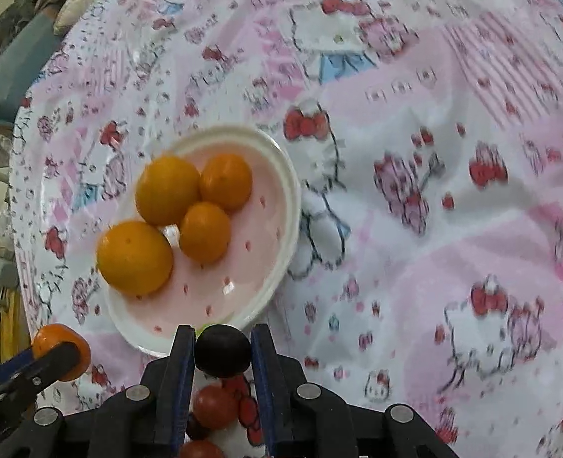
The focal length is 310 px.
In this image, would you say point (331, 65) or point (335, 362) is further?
point (331, 65)

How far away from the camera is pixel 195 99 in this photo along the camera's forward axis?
298 millimetres

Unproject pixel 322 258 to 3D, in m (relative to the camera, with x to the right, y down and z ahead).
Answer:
(0.026, 0.018, 0.194)

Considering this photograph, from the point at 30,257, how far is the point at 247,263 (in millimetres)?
415

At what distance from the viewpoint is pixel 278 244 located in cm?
20.4

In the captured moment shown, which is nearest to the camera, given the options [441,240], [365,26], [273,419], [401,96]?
[273,419]

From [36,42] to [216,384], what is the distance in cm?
82.0

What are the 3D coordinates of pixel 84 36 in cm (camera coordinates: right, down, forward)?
(-37.0, -41.0, 44.3)

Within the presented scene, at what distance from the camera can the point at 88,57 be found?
0.436 m

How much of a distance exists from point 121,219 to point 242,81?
183 mm

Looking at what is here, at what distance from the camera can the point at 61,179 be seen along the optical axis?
35.6cm

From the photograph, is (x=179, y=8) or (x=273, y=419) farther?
(x=179, y=8)

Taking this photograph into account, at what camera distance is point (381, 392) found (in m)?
0.147

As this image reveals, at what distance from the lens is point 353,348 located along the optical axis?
16.8 cm

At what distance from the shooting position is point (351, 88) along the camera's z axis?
21.8cm

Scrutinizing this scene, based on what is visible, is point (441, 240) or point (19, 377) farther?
point (441, 240)

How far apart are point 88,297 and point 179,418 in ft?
0.907

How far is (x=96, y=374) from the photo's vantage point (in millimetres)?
236

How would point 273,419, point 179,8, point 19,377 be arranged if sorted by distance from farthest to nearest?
point 179,8
point 19,377
point 273,419

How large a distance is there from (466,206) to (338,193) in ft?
0.285

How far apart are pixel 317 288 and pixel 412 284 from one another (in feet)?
0.196

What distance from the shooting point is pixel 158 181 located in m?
0.230

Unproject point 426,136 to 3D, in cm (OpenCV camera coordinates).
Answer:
(9.9, -6.2, 18.5)
